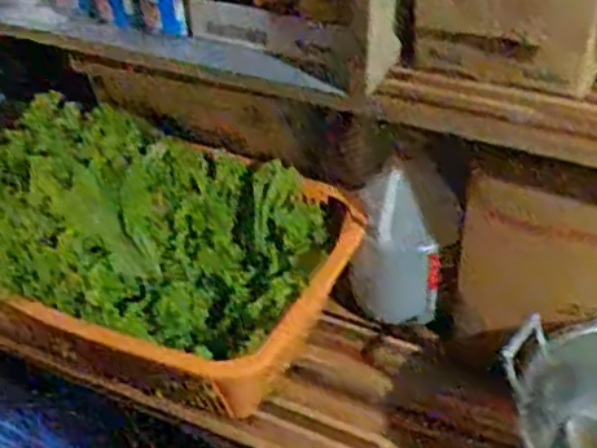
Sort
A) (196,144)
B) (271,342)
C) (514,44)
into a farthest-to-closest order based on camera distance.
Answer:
(196,144)
(271,342)
(514,44)

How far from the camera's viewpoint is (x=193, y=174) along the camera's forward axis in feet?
3.50

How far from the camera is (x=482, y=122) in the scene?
86.5 cm

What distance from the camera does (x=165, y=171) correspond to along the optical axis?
3.431ft

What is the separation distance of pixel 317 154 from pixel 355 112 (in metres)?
0.12

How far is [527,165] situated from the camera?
84.6 centimetres

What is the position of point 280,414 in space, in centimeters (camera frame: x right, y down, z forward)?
(-2.3, 23.7, 101.8)

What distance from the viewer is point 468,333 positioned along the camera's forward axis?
3.465 feet

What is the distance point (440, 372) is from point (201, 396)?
0.32m

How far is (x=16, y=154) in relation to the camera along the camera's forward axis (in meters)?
1.02

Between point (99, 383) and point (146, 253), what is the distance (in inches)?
7.85

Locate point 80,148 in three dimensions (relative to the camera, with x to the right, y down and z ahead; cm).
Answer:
(-27.4, -9.6, 102.7)

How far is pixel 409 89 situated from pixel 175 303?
1.237 feet

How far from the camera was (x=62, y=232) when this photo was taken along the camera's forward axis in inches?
37.74

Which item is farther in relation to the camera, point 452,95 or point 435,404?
point 435,404

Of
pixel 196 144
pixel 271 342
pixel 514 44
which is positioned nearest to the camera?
pixel 514 44

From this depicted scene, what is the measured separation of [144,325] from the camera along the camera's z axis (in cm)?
97.6

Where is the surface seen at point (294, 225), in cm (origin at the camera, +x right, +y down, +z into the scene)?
(-0.5, 0.3, 111.3)

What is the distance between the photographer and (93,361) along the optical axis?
1033mm

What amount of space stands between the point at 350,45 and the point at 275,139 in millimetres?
274

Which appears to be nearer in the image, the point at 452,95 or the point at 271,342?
the point at 452,95

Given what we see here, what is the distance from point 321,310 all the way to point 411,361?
0.448ft

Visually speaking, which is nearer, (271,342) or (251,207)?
(271,342)
